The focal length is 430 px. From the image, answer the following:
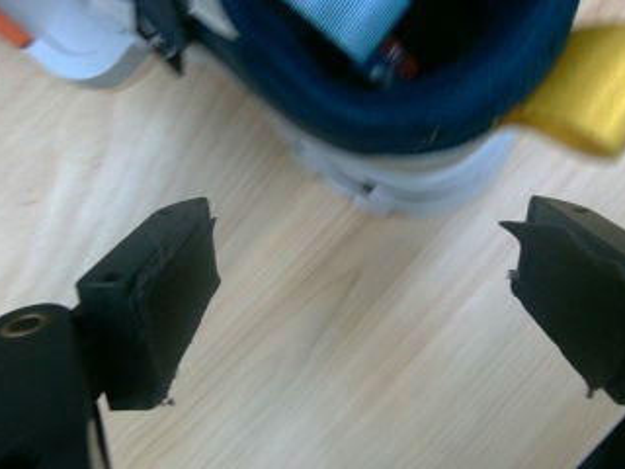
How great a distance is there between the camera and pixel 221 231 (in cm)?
18.1

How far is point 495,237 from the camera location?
170 mm

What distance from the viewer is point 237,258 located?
0.18 m

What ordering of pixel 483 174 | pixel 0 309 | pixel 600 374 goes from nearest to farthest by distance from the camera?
pixel 600 374 < pixel 483 174 < pixel 0 309

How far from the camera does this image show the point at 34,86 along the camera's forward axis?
185 mm

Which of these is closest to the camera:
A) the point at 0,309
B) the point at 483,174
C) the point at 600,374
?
the point at 600,374

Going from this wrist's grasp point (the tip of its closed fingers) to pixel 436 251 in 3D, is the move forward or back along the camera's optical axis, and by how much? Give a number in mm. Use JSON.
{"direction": "forward", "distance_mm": 66}

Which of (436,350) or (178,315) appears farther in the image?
(436,350)

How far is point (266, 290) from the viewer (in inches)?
7.10

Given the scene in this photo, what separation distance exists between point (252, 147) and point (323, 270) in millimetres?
59

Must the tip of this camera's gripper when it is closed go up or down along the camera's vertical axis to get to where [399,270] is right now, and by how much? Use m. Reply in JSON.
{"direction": "down", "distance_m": 0.020}

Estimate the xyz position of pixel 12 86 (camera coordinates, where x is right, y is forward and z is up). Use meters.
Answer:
(-0.126, 0.185, 0.062)

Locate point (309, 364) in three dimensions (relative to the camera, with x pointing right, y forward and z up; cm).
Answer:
(-0.1, 18.0, -5.5)

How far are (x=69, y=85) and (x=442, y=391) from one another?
0.666 feet

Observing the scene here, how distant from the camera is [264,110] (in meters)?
0.18

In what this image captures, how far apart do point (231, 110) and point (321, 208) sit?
5.5 centimetres

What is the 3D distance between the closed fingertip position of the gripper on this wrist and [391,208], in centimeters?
7.0

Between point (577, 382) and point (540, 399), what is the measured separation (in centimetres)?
1.7

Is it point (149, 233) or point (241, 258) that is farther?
point (241, 258)

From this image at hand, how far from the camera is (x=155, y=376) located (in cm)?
7.7

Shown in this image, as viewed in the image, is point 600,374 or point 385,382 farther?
point 385,382

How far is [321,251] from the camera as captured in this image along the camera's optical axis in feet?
0.58

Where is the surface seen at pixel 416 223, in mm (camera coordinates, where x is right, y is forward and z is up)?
(43, 173, 4)

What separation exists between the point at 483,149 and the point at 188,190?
0.12 metres

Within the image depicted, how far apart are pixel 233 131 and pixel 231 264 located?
0.181 feet

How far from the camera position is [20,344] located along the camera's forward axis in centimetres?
6.6

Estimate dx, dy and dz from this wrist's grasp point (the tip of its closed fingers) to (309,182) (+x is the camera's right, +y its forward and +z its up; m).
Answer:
(-0.013, 0.069, 0.017)
